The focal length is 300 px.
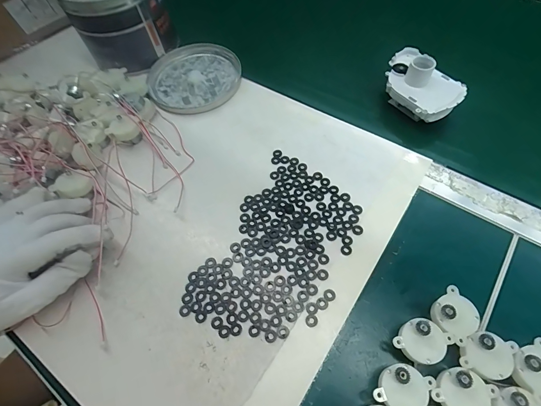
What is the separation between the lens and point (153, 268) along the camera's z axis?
295mm

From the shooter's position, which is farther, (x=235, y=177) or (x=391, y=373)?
(x=235, y=177)

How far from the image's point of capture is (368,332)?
0.835ft

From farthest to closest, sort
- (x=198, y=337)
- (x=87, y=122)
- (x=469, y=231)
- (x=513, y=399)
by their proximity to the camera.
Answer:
(x=87, y=122) → (x=469, y=231) → (x=198, y=337) → (x=513, y=399)

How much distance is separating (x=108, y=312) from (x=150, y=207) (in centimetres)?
11.2

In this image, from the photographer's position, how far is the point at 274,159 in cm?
35.1

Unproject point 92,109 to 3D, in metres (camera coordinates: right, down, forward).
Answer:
(-0.216, -0.113, 0.371)

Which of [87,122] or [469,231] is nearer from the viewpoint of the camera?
[469,231]

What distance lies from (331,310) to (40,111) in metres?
0.410

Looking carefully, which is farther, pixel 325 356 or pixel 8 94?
pixel 8 94

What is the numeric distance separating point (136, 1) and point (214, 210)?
10.61 inches

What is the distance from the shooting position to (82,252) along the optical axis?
0.271 m

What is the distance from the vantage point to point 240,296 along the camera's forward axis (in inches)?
10.91

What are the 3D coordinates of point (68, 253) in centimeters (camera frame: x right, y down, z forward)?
(-17.7, 4.5, 26.7)

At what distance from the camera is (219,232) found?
1.014ft

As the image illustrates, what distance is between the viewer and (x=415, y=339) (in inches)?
8.97

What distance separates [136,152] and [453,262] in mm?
365

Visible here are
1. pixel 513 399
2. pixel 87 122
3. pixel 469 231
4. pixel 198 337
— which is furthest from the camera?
pixel 87 122

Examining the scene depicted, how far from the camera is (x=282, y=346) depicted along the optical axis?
0.832 ft

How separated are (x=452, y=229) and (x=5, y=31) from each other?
0.656 metres

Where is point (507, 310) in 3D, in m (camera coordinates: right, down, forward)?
(0.205, 0.093, 0.255)

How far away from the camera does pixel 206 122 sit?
38.8 cm

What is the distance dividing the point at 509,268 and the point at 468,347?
0.332 feet
